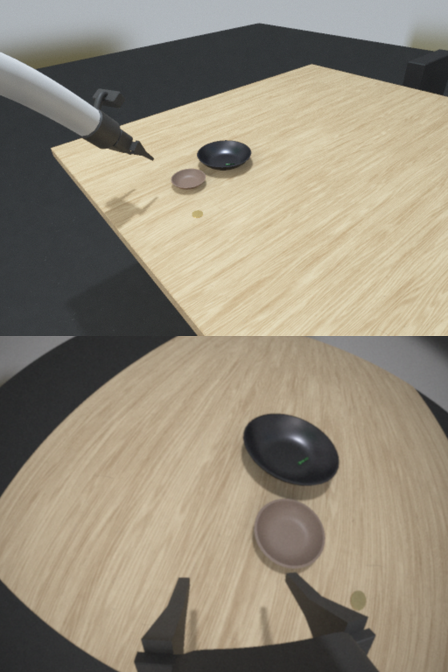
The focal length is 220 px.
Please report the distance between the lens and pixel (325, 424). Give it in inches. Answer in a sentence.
The depth is 15.3 inches.
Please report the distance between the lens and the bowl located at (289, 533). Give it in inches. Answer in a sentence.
The depth is 10.1 inches.
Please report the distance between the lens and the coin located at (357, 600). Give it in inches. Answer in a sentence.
The depth is 8.6 inches.
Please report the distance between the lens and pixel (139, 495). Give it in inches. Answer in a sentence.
The depth is 10.7 inches.
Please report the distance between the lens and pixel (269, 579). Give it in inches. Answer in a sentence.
The depth is 9.0 inches.
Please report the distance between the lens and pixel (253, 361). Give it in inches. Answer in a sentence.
The depth is 20.3 inches.
